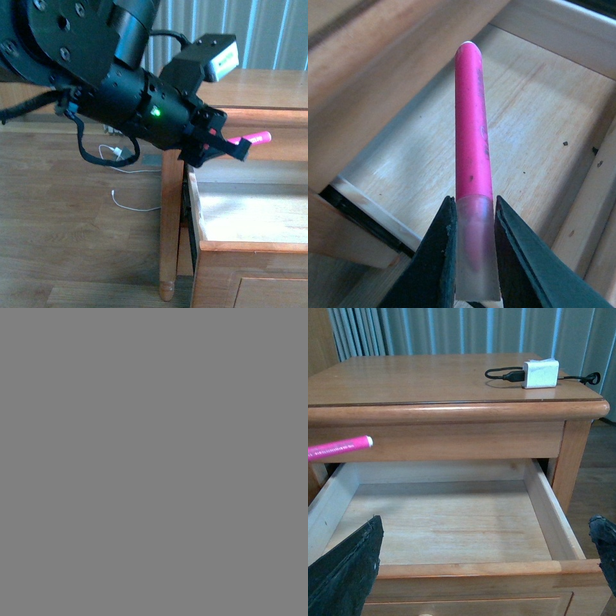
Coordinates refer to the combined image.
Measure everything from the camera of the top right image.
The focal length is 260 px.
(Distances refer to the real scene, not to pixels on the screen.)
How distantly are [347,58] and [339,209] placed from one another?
13.3 centimetres

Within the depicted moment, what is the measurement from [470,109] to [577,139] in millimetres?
241

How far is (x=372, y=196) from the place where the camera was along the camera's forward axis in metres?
0.267

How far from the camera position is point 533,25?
37.9 cm

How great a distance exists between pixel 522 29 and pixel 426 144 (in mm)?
238

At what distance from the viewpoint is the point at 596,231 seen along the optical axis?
0.199 m

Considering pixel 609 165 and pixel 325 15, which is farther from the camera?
pixel 609 165

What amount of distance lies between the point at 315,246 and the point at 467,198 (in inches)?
5.71

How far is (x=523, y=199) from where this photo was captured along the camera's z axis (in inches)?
11.03

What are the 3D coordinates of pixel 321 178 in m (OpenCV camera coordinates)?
(-0.082, 0.014, 0.144)

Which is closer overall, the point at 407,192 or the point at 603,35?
the point at 407,192

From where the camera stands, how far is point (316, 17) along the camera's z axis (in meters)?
0.112

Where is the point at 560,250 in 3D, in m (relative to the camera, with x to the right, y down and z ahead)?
(0.086, 0.085, 0.229)

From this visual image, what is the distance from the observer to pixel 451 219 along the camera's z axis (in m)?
0.083

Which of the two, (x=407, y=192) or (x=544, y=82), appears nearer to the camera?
(x=407, y=192)

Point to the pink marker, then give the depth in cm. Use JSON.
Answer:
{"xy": [471, 127], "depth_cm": 11.8}

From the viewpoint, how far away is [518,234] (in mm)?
77

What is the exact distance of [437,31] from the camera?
183 millimetres
